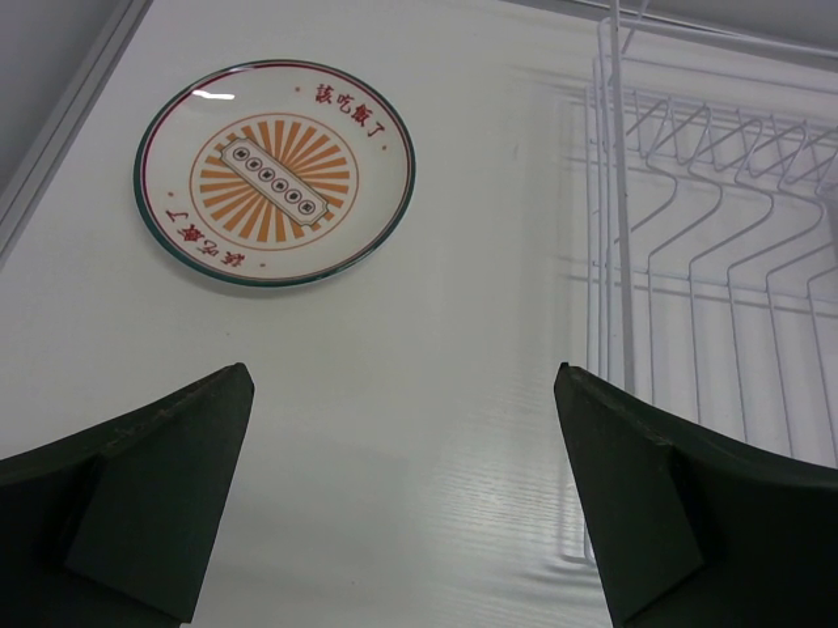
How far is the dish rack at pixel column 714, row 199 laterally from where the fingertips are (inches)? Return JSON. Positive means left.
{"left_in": -10.0}
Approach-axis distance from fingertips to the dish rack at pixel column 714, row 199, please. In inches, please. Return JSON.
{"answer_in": 10.5}
